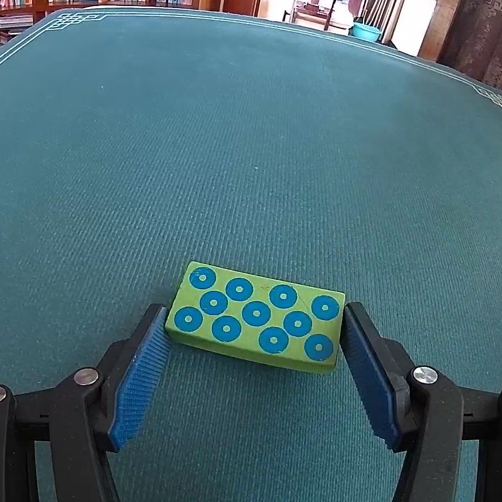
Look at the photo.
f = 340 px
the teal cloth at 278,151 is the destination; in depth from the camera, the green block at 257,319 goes farther
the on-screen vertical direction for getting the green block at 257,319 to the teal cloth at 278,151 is up
